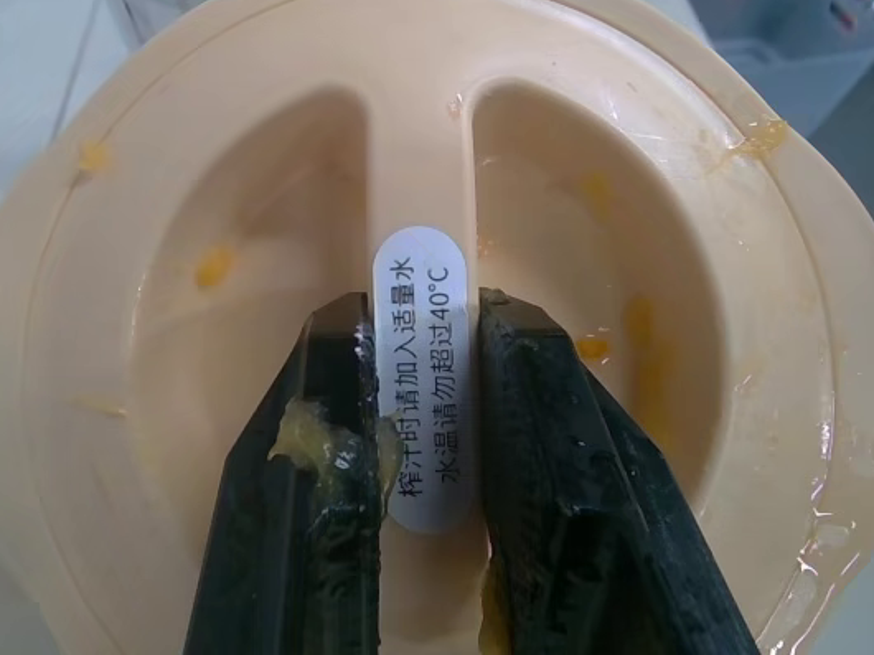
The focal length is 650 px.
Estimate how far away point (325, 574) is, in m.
0.059
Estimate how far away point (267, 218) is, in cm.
11.2
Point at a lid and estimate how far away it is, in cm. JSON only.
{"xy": [490, 98], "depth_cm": 10.7}
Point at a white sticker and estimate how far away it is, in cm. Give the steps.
Pixel: (419, 268)
Edge pixels: (415, 226), (435, 531)
Apparent size = √((435 − 415)² + (531 − 226)²) = 306 px
Physical size ≈ 4.1 cm
Distance from the camera = focal length × physical size ÷ apparent size = 650 × 4.1 ÷ 306 = 8.7 cm
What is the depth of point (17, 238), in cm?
10.4
